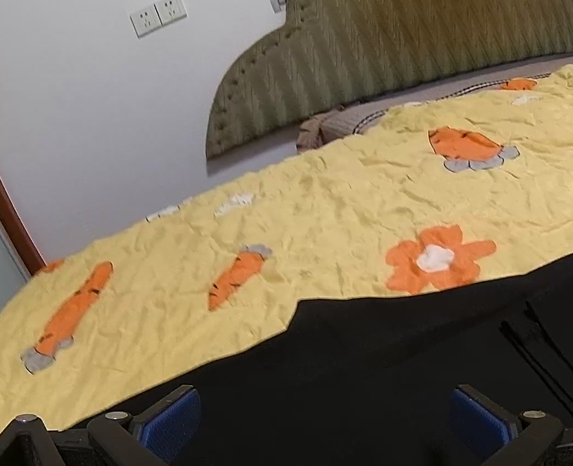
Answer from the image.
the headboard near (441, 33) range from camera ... 136.4 cm
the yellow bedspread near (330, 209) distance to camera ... 48.2 cm
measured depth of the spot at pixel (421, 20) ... 133.5 cm
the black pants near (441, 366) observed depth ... 20.4 cm
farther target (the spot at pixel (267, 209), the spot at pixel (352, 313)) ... the spot at pixel (267, 209)
